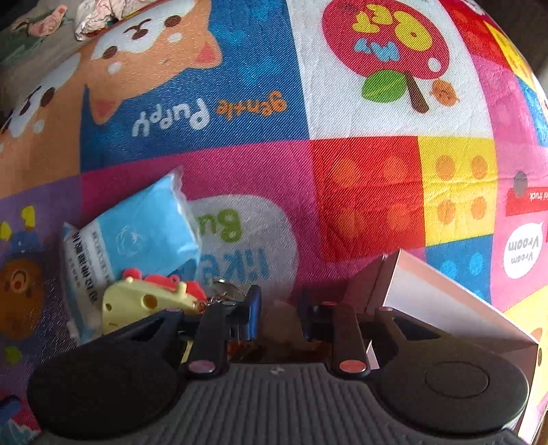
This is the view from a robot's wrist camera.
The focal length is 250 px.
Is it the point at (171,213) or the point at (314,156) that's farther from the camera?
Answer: point at (314,156)
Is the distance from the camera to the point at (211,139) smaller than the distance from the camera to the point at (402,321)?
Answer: no
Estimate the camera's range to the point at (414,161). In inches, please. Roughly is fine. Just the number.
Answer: 7
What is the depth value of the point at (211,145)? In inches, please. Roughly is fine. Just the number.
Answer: 7
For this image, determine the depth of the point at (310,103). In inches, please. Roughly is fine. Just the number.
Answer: 7
